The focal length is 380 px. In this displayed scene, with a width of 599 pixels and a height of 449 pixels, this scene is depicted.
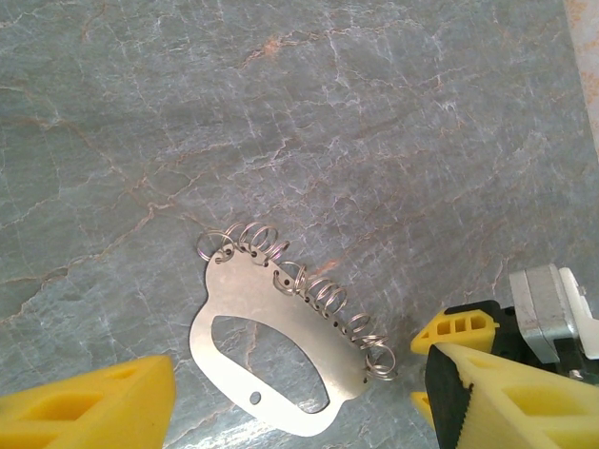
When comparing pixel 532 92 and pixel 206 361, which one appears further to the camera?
pixel 532 92

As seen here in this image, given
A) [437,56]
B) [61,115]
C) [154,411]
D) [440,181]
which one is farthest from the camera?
[437,56]

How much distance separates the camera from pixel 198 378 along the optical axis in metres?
0.215

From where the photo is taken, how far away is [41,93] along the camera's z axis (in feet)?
0.638

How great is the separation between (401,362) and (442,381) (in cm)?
23.6

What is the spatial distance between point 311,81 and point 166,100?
4.65 inches

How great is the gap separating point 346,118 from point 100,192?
19.4 cm

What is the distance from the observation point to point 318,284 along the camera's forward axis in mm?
268

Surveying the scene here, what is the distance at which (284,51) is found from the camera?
284mm

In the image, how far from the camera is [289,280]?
0.256m

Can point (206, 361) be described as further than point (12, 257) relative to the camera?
Yes

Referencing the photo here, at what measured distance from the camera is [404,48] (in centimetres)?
36.3

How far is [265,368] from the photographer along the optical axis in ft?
0.780

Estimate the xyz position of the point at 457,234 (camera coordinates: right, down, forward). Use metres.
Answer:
(0.153, 0.010, 0.362)

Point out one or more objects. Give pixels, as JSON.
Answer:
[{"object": "keyring", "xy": [271, 329]}]

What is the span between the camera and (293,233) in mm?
264

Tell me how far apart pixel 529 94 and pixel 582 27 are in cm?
32.6

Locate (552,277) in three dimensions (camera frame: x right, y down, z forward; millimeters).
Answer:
(133, 28, 197)
